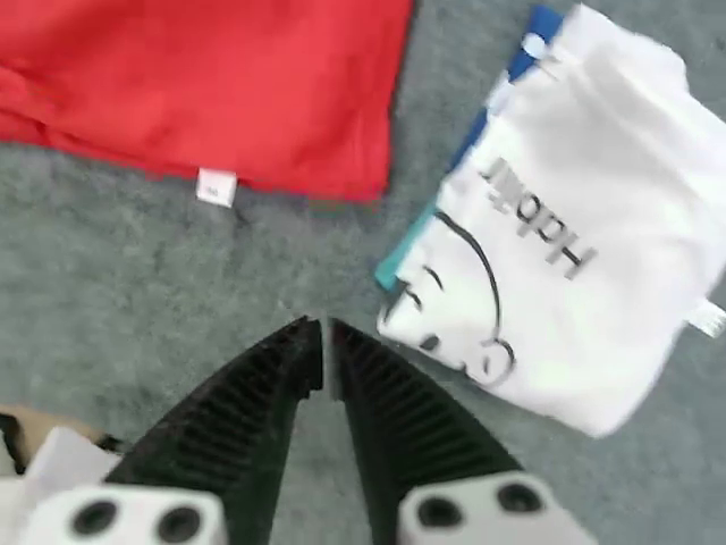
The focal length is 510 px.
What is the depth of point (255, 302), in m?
0.260
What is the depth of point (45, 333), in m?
0.238
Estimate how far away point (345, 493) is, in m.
0.294
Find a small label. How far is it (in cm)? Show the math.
Position in the image: (216, 186)
Endpoints: (198, 183), (235, 191)
Size in pixels = sqrt((235 - 198)**2 + (191 - 183)**2) = 38 px
True size ~ 1.7 cm
Depth = focal length * true size / size in pixels = 510 * 1.7 / 38 = 22.8 cm
